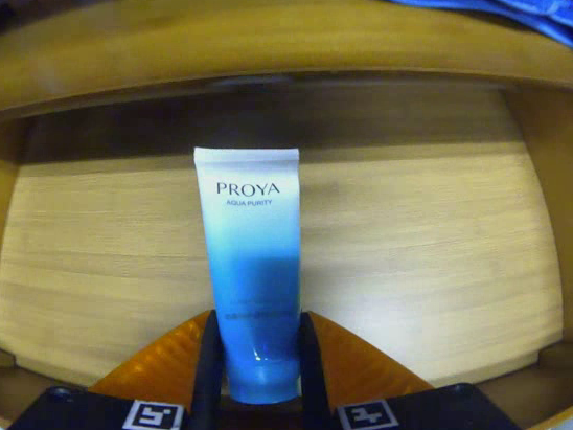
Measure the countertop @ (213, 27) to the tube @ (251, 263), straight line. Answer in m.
0.146 m
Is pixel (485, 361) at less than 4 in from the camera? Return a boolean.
false
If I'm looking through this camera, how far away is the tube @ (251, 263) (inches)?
5.0 in
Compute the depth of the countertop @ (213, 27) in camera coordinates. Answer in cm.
16.1 cm
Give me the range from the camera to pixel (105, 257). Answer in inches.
9.5 in
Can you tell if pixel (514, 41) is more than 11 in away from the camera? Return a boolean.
false
